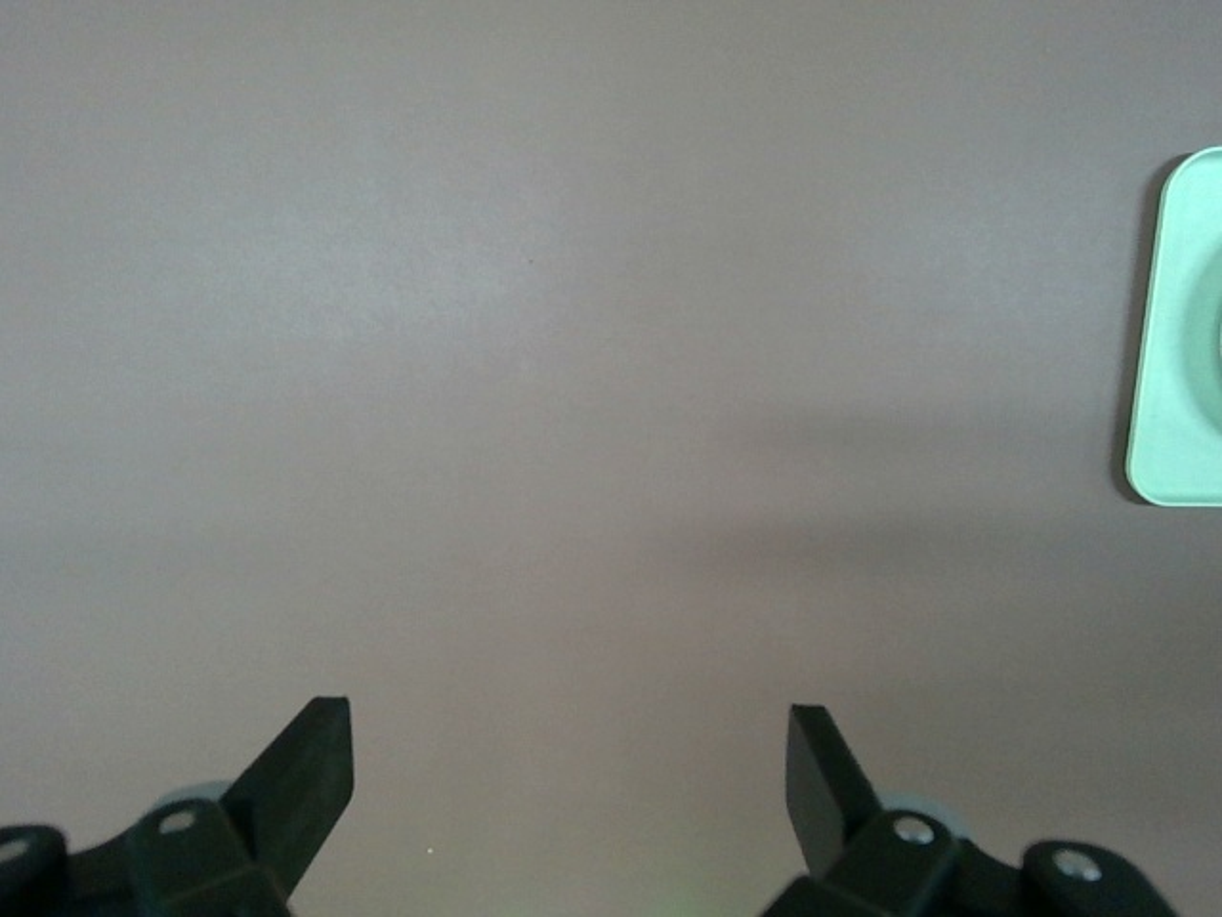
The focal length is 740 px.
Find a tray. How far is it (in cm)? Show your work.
Position in the image: (1167, 344)
Opposite edges: (1173, 170), (1173, 507)
Span in the image = 507 - 170 = 337 px
Physical span ≈ 25.4 cm
Distance = focal length · physical span / span in the image = 740 · 25.4 / 337 = 55.8 cm
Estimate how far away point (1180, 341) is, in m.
0.558
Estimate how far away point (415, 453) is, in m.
0.591
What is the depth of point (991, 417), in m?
0.577
